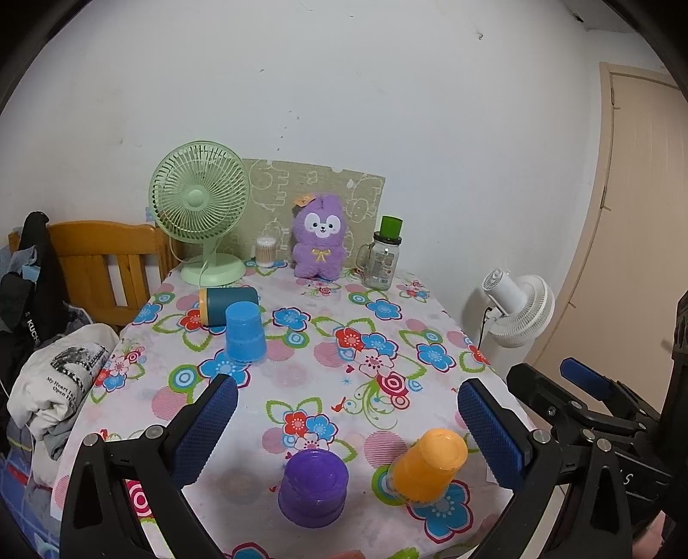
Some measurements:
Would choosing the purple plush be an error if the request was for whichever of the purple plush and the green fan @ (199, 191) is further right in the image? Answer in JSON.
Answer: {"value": "no"}
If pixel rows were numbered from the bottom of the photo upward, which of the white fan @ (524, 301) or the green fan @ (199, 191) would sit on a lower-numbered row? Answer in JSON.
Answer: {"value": "the white fan"}
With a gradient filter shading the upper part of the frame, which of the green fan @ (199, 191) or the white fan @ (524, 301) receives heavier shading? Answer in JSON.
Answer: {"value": "the green fan"}
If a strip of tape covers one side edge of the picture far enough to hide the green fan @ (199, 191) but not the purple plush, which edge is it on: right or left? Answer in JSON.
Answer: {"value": "left"}
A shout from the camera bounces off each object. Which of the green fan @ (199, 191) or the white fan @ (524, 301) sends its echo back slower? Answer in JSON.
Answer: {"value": "the white fan"}
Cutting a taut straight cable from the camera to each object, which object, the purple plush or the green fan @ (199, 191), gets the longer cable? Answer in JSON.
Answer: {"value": "the purple plush"}
